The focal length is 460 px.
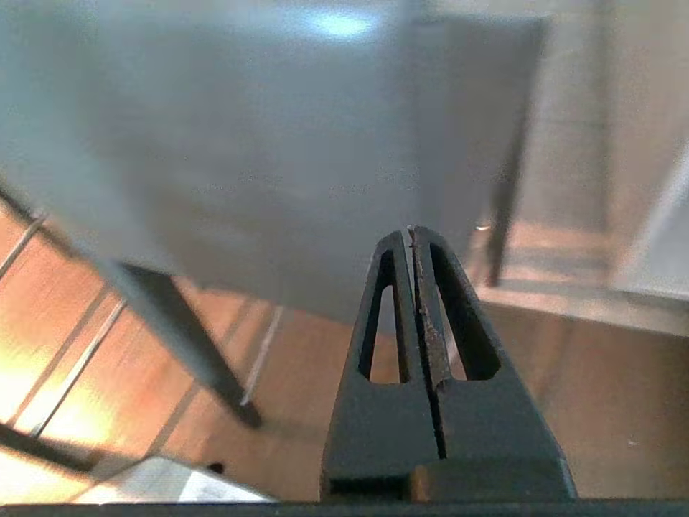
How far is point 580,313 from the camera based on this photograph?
88.3 centimetres

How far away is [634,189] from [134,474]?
0.904m

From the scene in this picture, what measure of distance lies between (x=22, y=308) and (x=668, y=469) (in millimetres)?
1371

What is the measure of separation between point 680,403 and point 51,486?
114.7 centimetres

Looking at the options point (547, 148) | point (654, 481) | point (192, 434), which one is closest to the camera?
point (654, 481)

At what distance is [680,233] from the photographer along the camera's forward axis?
80.8cm

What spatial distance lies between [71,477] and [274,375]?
0.414 m

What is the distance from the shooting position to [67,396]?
0.985 m

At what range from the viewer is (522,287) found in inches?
36.88

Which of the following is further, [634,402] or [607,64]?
[607,64]

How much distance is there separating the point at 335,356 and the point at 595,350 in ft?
1.637

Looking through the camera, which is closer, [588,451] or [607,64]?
[588,451]

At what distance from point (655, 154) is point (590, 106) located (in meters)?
0.638

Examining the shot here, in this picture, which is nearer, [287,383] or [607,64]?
[287,383]

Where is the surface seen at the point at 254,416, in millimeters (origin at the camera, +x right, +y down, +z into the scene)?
(-163, 290, 864)

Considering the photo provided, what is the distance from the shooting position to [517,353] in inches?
33.87

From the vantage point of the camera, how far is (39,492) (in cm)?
89.3

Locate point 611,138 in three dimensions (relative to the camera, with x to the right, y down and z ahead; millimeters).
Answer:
(638, -286, 1057)

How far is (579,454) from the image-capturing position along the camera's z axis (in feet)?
2.435

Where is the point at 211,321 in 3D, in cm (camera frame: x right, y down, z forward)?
(-28.7, 13.7, 103.1)

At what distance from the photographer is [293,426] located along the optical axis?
0.861 metres

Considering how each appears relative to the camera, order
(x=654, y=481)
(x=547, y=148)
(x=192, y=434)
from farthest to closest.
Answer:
(x=547, y=148) > (x=192, y=434) > (x=654, y=481)

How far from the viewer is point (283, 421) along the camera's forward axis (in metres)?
0.870
